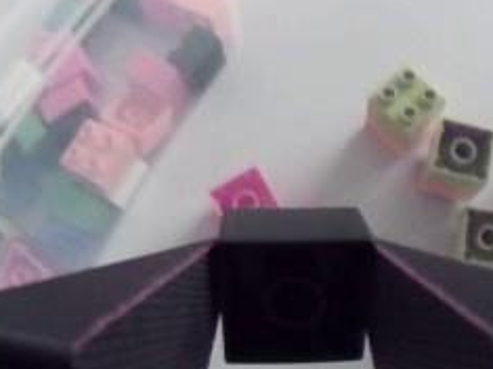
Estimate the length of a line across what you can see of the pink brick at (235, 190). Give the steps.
True span ~ 3.2 cm
Opposite edges: (210, 193), (268, 187)
Apparent span = sqrt((268 - 210)**2 + (193 - 187)**2) = 58 px
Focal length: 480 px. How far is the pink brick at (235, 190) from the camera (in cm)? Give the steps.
Depth = focal length * true span / apparent span = 480 * 3.2 / 58 = 26.5 cm
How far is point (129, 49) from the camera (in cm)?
20.2
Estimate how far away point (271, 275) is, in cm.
9.4
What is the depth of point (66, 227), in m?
0.216
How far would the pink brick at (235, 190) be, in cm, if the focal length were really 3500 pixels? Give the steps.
Depth = focal length * true span / apparent span = 3500 * 3.2 / 58 = 193.1 cm
